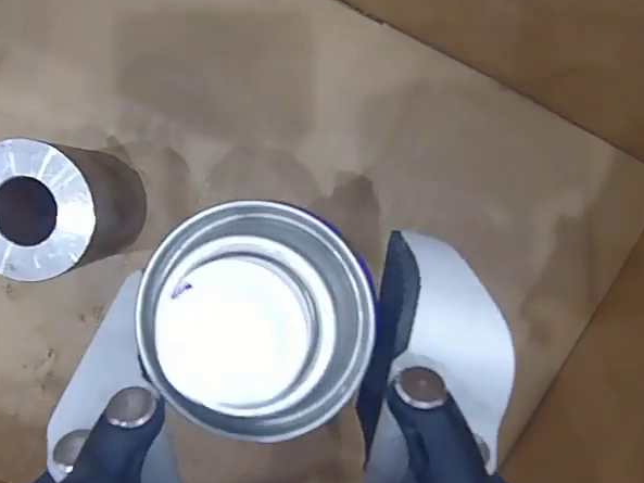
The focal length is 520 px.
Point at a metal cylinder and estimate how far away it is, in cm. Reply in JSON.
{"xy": [39, 208], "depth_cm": 15.9}
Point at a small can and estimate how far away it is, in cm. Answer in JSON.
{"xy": [256, 304], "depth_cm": 9.0}
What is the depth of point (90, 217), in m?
0.146
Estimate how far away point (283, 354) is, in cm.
8.9
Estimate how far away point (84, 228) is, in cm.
14.7
